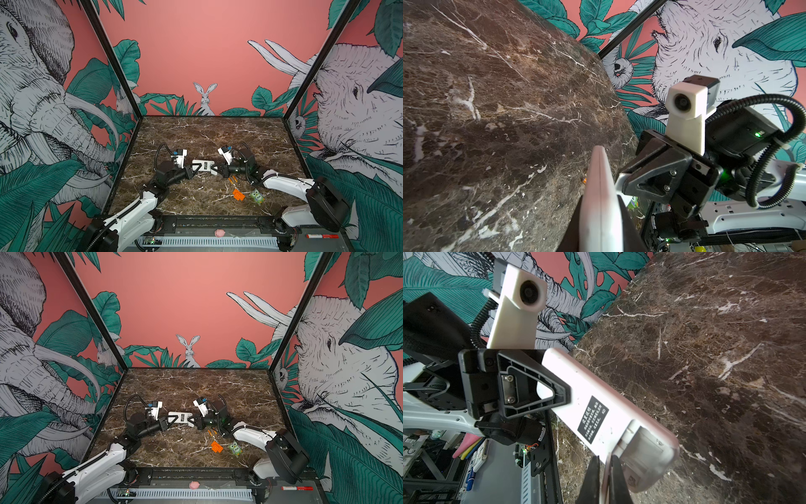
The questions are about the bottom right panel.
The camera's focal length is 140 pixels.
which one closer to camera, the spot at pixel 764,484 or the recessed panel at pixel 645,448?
recessed panel at pixel 645,448
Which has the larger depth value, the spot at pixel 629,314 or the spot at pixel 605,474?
spot at pixel 629,314
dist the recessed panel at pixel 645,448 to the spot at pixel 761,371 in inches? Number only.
8.3
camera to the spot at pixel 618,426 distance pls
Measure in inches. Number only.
4.0
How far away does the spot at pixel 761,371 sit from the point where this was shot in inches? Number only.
7.4
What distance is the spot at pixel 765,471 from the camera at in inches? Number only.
5.8
